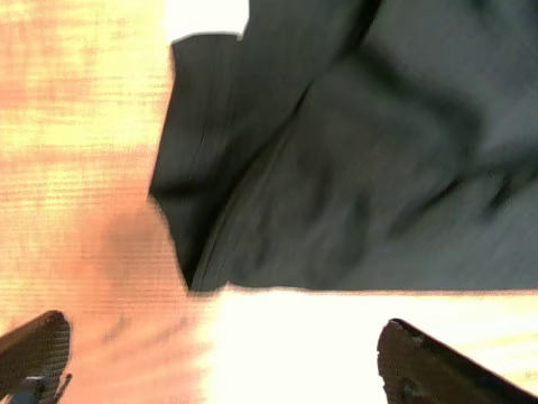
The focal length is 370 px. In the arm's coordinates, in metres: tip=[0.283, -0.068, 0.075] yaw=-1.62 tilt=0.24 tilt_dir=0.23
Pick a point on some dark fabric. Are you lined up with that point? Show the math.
Dark fabric: at (371, 163)
Where the gripper would land: (235, 235)
Offset right in the picture ≈ 0.060 m
Offset up in the picture ≈ 0.035 m
Picture right, in the arm's axes = (cos(yaw), sin(yaw)) = (cos(-1.62), sin(-1.62)) = (-0.049, -0.999)
Picture up, in the arm's axes = (-sin(yaw), cos(yaw)) = (0.999, -0.049)
Move = offset right × picture right + offset up × picture up = 0.060 × (-0.049, -0.999) + 0.035 × (0.999, -0.049) = (0.032, -0.062) m
Target = tip + move = (0.283, -0.068) + (0.032, -0.062) = (0.315, -0.130) m
Distance to move = √(0.032² + (-0.062)²) = 0.070 m
Lined up (within 0.02 m)? 0.070 ≥ 0.02, so no
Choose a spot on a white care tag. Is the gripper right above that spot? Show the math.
White care tag: at (196, 17)
Where the gripper would land: (235, 235)
Offset right in the picture ≈ -0.019 m
Offset up in the picture ≈ 0.096 m
Picture right, in the arm's axes = (cos(yaw), sin(yaw)) = (cos(-1.62), sin(-1.62)) = (-0.049, -0.999)
Picture up, in the arm's axes = (-sin(yaw), cos(yaw)) = (0.999, -0.049)
Move = offset right × picture right + offset up × picture up = -0.019 × (-0.049, -0.999) + 0.096 × (0.999, -0.049) = (0.097, 0.014) m
Target = tip + move = (0.283, -0.068) + (0.097, 0.014) = (0.380, -0.054) m
Distance to move = √(0.097² + 0.014²) = 0.098 m
Lined up (within 0.02 m)? 0.098 ≥ 0.02, so no
